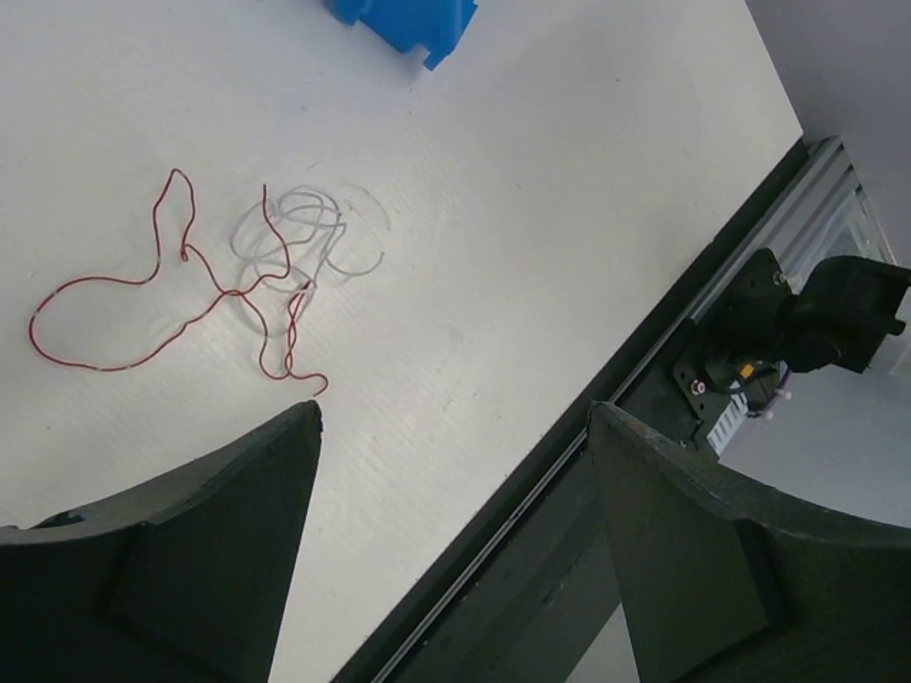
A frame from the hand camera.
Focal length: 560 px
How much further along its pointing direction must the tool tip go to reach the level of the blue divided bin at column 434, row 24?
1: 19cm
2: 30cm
2: 30cm
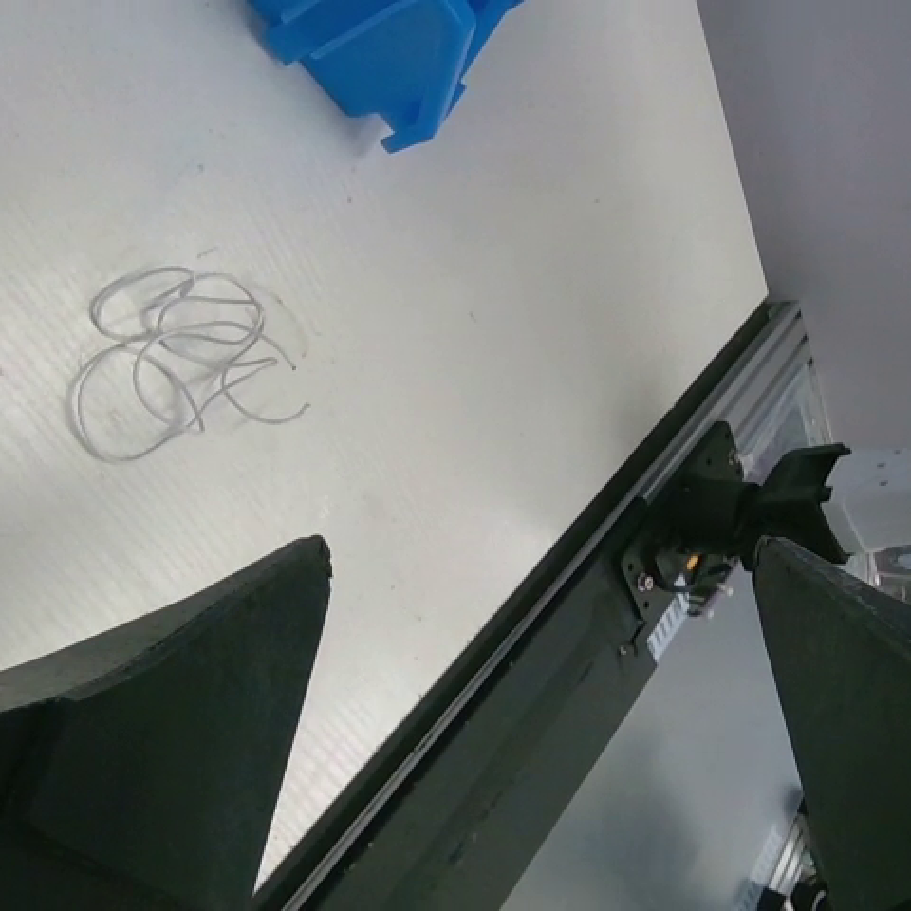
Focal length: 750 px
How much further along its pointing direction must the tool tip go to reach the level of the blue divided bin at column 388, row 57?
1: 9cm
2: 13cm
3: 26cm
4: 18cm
3: 26cm
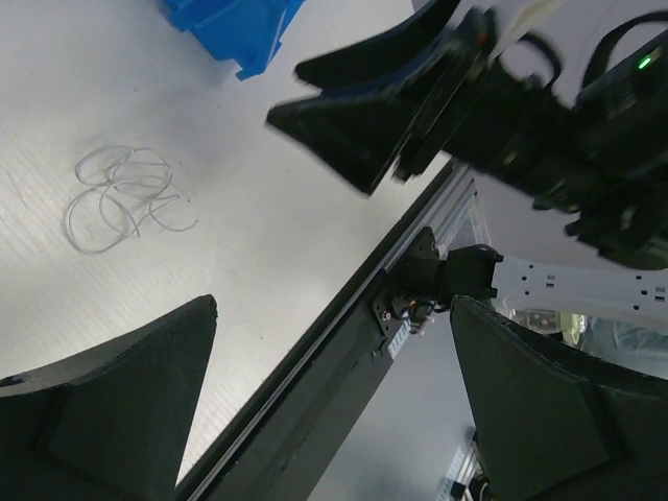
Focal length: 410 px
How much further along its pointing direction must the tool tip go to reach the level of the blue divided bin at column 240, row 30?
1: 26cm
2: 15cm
1: 26cm
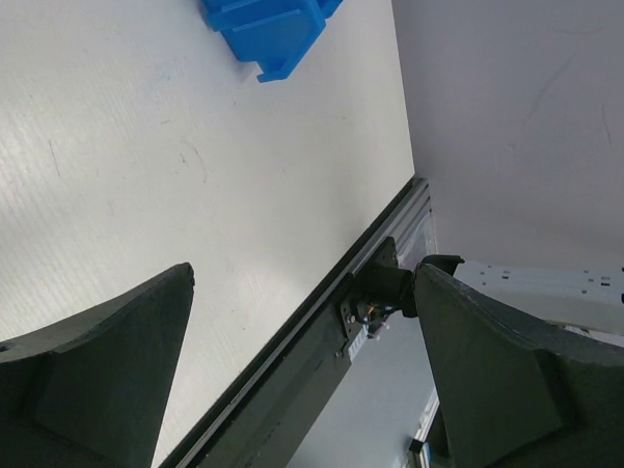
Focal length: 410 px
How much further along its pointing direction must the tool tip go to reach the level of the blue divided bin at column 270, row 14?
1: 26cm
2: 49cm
1: 26cm
